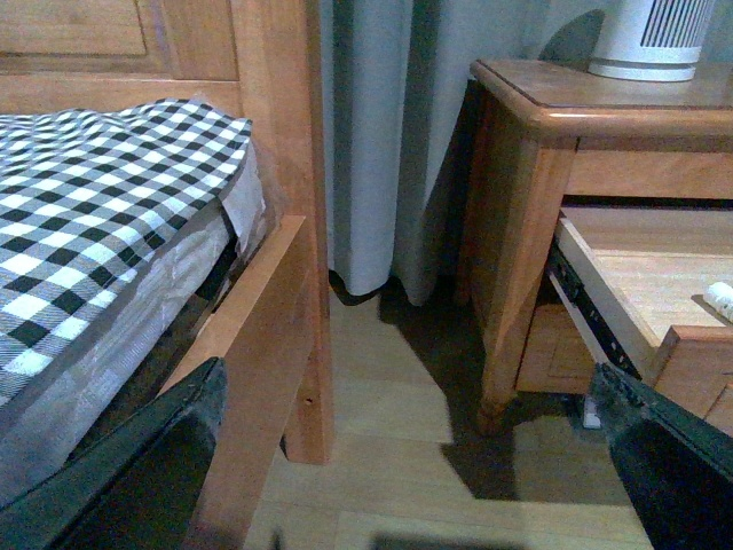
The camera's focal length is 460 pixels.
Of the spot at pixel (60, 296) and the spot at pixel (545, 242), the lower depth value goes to the spot at pixel (60, 296).
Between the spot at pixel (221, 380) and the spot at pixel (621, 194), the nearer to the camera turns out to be the spot at pixel (221, 380).
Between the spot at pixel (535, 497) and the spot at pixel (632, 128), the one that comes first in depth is the spot at pixel (632, 128).
